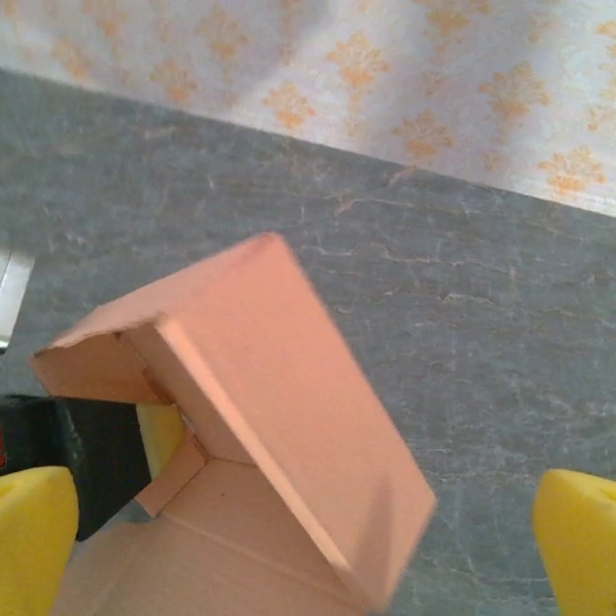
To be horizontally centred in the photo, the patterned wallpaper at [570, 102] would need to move left.
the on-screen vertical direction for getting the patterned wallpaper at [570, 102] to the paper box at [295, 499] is down
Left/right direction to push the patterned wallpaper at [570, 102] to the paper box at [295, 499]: left.
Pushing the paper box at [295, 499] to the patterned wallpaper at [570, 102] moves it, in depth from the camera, farther
